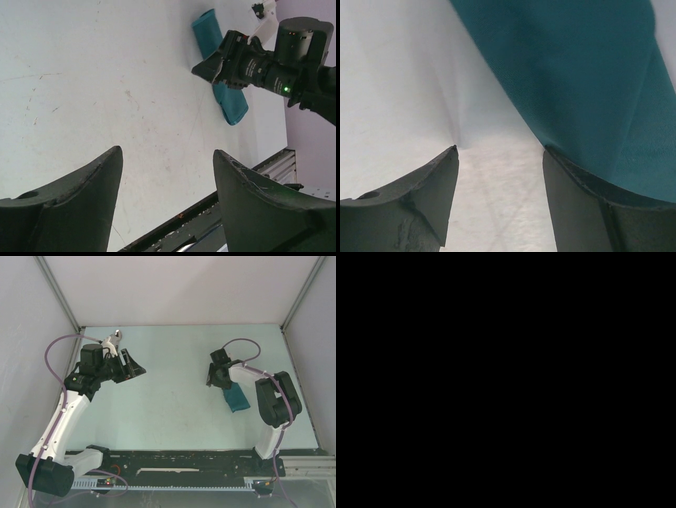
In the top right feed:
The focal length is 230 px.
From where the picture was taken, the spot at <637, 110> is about 13.3 cm away.
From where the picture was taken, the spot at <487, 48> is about 12.6 cm away.
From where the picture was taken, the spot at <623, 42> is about 11.8 cm away.
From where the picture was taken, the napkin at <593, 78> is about 12.6 cm away.
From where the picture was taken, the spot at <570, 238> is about 9.3 cm away.
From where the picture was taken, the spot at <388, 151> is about 16.2 cm away.
